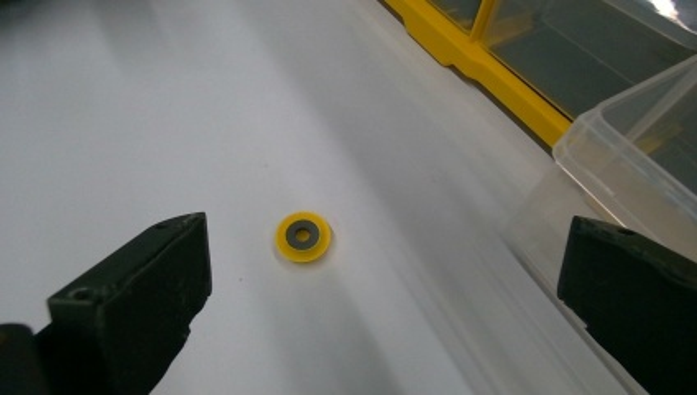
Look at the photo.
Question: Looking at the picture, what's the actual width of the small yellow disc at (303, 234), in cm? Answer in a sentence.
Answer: The width of the small yellow disc at (303, 234) is 2.9 cm.

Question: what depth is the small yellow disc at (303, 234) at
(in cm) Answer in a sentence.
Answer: Along the camera's viewing axis, the small yellow disc at (303, 234) is 19.6 cm out.

